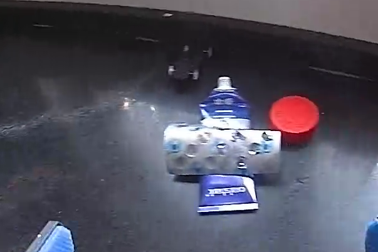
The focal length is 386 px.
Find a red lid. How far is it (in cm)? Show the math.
Location: (295, 118)
Opposite edges: (269, 120), (319, 120)
Apparent size = 319 - 269 = 50 px
True size ~ 5.0 cm
Distance = focal length * true size / apparent size = 386 * 5.0 / 50 = 38.6 cm
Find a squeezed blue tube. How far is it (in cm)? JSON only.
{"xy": [227, 105], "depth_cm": 40.7}
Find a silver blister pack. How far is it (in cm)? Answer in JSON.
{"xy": [222, 153], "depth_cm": 35.4}
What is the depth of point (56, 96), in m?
0.468
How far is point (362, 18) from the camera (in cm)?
38.4
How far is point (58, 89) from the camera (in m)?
0.477
